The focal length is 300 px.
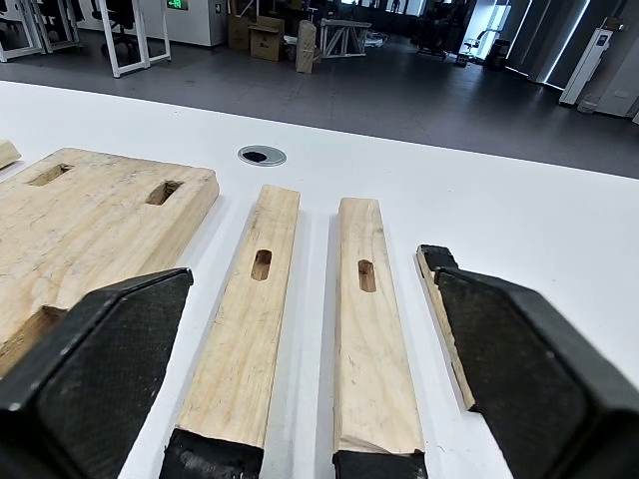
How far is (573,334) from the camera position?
5.6cm

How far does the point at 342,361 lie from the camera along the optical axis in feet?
0.500

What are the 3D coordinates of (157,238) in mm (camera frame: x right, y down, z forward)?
(-102, -13, 195)

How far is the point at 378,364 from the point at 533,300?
10.0 centimetres

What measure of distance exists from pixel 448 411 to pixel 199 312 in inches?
6.08

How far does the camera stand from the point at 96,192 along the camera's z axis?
223mm

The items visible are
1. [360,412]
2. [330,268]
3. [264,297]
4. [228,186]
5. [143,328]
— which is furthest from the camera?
[228,186]

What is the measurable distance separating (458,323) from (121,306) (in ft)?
0.277

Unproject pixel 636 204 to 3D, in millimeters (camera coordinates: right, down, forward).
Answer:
(437, -75, 408)

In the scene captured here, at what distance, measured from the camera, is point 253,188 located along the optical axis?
30.7 centimetres

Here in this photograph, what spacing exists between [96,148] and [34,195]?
0.143 metres

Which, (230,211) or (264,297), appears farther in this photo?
(230,211)

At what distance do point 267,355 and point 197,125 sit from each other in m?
0.368

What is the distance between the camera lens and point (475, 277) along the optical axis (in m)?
0.080

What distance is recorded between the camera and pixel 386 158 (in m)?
0.411

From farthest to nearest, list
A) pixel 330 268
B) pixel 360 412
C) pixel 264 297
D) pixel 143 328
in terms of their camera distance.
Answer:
pixel 330 268, pixel 264 297, pixel 360 412, pixel 143 328

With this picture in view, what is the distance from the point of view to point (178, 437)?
0.117 m

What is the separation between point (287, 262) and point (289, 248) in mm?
15

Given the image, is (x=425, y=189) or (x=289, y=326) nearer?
(x=289, y=326)

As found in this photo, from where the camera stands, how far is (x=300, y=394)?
16.0cm

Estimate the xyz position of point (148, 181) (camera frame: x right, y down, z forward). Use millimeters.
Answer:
(-135, -62, 243)

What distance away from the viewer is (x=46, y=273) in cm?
16.1

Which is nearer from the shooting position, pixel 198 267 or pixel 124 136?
pixel 198 267
